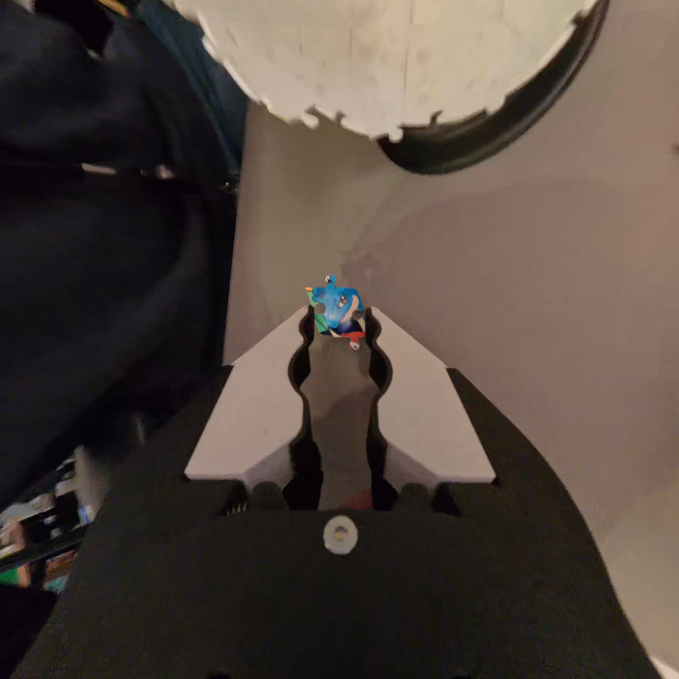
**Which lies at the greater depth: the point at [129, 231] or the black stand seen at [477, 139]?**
point at [129, 231]

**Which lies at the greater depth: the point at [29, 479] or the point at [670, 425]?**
point at [29, 479]

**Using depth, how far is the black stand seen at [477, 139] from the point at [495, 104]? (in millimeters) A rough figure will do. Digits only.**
14

